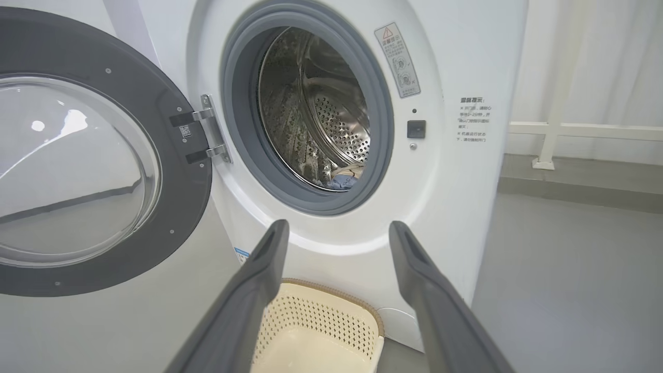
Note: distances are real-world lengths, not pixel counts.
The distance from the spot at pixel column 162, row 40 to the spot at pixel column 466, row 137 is 51.9 centimetres.
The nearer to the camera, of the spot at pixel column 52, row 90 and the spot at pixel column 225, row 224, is the spot at pixel column 52, row 90.
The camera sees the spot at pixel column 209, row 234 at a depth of 97.6 centimetres.
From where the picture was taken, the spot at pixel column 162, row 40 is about 44.2 centimetres away.
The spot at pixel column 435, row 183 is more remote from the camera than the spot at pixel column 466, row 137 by 4.2 centimetres.
